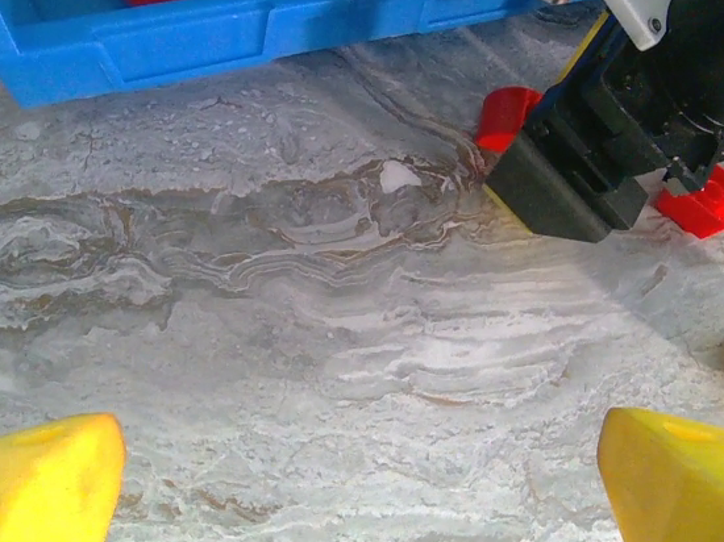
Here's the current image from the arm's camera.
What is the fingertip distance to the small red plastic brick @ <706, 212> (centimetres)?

about 25.9 centimetres

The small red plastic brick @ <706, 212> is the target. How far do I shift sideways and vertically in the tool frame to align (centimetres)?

right 18.2 centimetres / down 2.7 centimetres

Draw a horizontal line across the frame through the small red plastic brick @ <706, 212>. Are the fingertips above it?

no

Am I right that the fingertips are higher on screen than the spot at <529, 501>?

yes

